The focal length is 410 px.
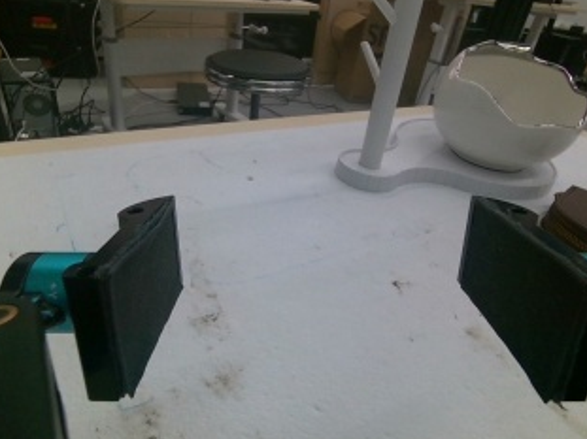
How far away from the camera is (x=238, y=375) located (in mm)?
192

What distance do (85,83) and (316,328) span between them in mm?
2277

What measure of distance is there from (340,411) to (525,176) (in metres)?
0.33

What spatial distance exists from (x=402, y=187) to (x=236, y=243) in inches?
6.98

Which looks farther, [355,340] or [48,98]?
[48,98]

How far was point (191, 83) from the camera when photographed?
237.2cm

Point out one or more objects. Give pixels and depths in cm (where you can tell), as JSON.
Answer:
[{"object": "white eggshell-shaped bowl", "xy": [514, 106]}, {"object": "upright post", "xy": [389, 78], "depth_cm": 32.9}]

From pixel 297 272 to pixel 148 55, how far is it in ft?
7.09

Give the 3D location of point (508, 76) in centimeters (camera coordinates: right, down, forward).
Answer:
(22.2, -14.8, 42.5)

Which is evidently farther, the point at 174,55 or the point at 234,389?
the point at 174,55

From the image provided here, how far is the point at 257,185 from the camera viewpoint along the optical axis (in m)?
0.34

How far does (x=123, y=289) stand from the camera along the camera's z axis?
7.4 cm

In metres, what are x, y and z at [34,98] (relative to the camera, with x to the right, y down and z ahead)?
(-0.906, -0.423, 1.406)

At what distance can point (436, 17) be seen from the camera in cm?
225.6

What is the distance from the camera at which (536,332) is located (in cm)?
7.9

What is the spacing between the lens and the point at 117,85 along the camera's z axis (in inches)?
66.78

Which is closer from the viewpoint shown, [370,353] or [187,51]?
[370,353]

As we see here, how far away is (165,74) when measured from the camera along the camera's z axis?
2284 mm
